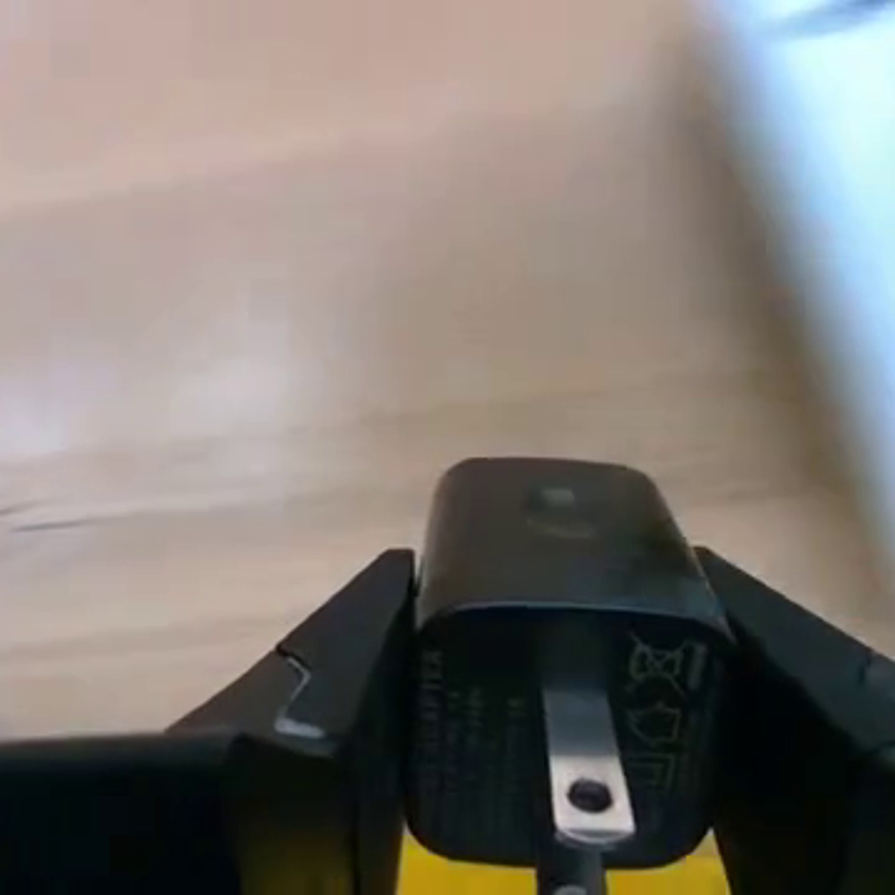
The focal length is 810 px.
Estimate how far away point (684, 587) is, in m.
0.079
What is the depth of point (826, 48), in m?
0.111
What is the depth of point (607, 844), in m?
0.066
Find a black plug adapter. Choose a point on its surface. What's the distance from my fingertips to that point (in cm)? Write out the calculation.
Where the fingertips would meet: at (567, 595), depth ≈ 11.0 cm
Black plug adapter: at (573, 630), depth ≈ 7.5 cm
Ahead = object depth - fingertip depth = 7.5 - 11.0 = -3.5 cm
Right of the fingertips ≈ -0.3 cm
Down from the fingertips ≈ -0.3 cm
Distance = √(ahead² + right² + down²) = √((-3.5)² + (-0.3)² + (-0.3)²) = 3.5 cm
